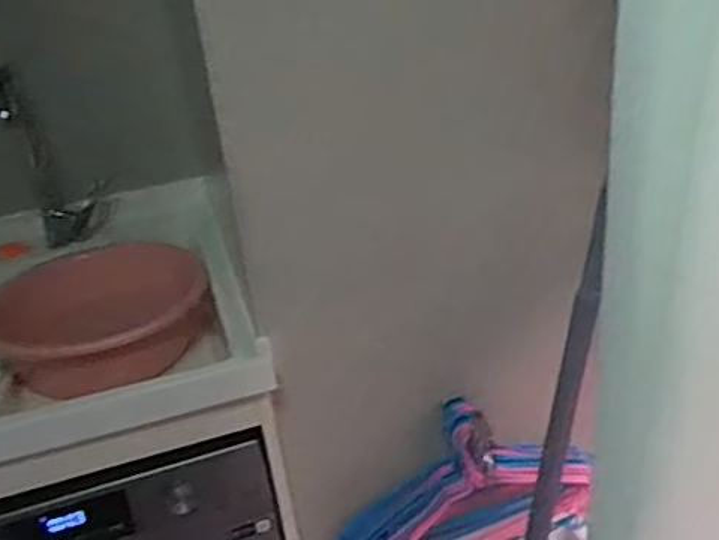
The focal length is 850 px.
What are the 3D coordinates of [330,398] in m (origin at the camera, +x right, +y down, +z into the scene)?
(-0.043, 0.189, 1.257)

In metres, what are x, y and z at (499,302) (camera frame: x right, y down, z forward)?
(0.214, 0.049, 1.289)

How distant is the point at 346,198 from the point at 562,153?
0.323 meters

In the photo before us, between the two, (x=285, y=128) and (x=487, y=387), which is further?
(x=487, y=387)

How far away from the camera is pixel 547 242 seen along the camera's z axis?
1268mm

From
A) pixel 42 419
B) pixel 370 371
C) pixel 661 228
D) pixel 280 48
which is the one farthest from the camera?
pixel 370 371

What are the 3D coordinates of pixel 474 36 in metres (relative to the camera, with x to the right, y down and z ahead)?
(0.145, -0.294, 1.067)

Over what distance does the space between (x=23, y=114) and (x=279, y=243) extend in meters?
0.547

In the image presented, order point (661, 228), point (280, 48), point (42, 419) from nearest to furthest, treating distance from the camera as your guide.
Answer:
point (661, 228) < point (280, 48) < point (42, 419)

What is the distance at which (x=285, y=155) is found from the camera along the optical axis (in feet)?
3.540

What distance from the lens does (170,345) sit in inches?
51.71

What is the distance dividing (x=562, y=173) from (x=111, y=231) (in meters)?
0.851

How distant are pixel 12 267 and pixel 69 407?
20.24 inches

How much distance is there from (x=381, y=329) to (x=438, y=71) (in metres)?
0.377

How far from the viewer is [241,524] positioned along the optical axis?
4.297 feet

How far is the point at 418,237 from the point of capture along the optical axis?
1192 mm

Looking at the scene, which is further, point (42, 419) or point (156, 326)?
point (156, 326)

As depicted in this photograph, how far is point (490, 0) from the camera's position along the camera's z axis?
3.430 ft

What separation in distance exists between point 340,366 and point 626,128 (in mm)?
661

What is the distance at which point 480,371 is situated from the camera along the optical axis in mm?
1332

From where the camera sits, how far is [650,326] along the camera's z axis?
0.690 meters

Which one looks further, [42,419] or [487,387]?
[487,387]

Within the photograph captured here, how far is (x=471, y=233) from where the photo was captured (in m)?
1.218
